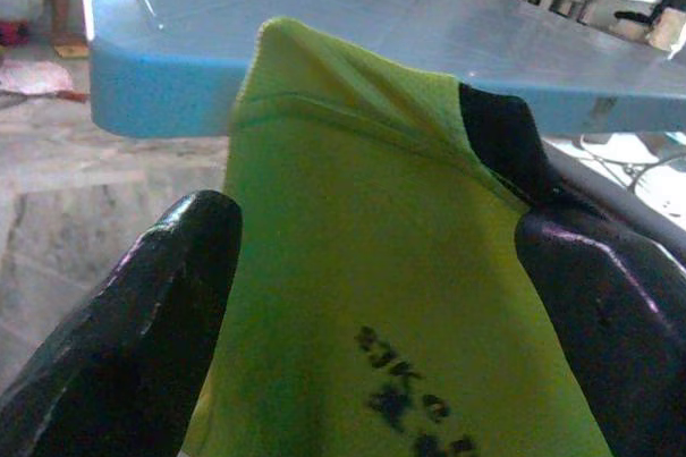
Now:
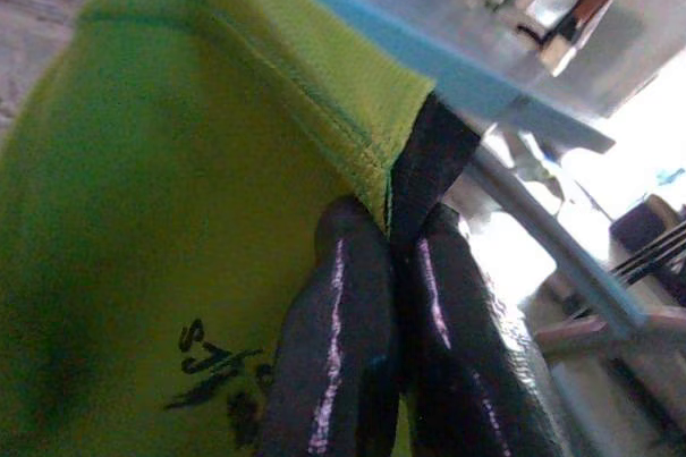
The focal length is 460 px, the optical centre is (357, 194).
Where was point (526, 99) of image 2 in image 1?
[610, 100]
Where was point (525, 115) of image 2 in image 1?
[616, 117]
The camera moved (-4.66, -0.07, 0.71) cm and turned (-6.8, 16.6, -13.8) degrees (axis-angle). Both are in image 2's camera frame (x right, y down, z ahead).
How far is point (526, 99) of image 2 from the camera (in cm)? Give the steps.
Match in image 1: (610, 100)
Lens distortion: small
Corrected for the turn = (610, 100) rotated by (6.8, -16.6, 13.8) degrees = (480, 99)
Shift in x = 480 - 526 = -46 px
Pixels from centre = 480 - 357 = 123 px
Depth = (focal length * move right - pixels from centre * move ahead) / shift = (460 * (-4.66) - 123 * 0.71) / (-46) = (-2143.6 - 87.33) / (-46) = -2230.93 / (-46) = 48.5 cm
